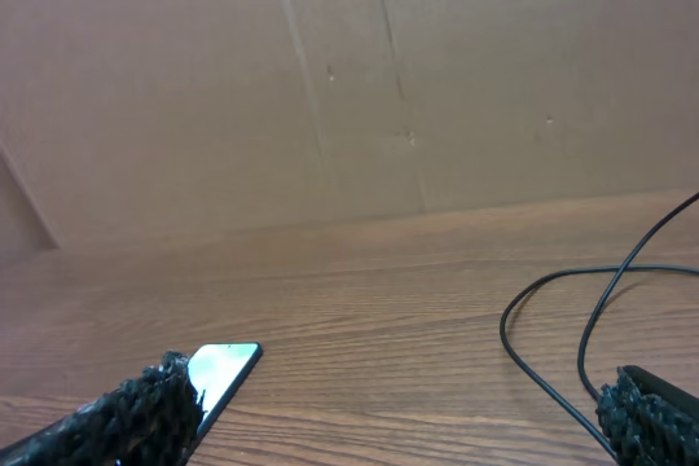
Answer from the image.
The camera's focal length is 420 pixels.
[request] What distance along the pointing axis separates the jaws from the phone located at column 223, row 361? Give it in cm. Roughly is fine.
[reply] Still 24 centimeters.
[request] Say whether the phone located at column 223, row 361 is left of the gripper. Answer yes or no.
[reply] Yes.
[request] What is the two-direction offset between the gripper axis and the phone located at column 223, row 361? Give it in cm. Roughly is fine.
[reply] It's 18 centimeters to the left and 21 centimeters down in the gripper's frame.
